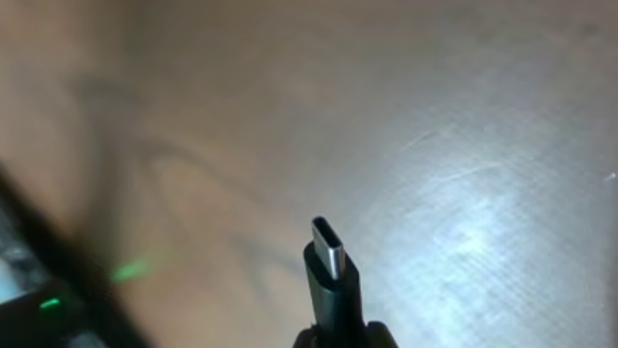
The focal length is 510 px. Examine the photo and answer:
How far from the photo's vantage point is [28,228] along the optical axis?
492 mm

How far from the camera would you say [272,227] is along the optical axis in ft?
0.985

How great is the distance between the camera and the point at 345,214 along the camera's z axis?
263 mm

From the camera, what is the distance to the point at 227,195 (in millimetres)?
320

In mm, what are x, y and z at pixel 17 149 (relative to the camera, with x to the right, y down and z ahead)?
(-281, -24, 500)

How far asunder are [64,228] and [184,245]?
7.09 inches

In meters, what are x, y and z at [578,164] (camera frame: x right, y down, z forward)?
(0.102, -0.004, 0.188)

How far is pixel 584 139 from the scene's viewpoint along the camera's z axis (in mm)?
184

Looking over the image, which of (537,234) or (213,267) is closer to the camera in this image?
(537,234)

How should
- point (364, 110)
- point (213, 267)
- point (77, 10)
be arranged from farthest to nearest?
point (77, 10) > point (213, 267) > point (364, 110)

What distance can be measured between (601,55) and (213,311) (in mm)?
286

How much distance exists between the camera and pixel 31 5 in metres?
0.421

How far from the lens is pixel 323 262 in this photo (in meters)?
0.090

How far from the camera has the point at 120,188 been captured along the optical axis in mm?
398

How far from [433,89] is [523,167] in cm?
5.0

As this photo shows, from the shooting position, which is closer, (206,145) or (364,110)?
(364,110)

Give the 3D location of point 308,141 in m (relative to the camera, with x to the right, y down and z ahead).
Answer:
(0.000, -0.017, 0.268)

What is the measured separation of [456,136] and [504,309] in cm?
7.9

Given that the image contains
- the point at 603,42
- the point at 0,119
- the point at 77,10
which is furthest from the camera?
the point at 0,119

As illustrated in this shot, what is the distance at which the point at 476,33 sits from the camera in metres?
0.202

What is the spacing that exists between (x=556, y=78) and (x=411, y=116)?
6.3cm

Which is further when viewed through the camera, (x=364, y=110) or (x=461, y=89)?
(x=364, y=110)

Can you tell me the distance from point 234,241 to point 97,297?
8.08 inches
